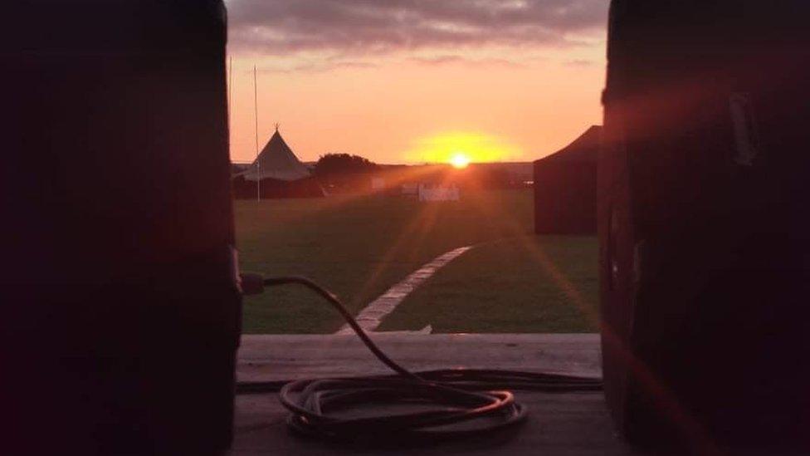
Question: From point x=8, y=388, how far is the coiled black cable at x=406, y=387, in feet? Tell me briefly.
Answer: 2.6 ft

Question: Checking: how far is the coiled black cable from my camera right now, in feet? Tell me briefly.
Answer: Maybe 10.7 ft.

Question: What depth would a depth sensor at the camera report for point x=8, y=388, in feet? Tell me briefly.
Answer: 9.8 ft.

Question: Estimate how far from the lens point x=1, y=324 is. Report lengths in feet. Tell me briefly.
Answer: Maybe 9.8 ft.

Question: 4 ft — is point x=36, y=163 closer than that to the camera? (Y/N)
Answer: N

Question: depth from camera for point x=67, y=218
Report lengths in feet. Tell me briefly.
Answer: Looks like 9.8 ft.

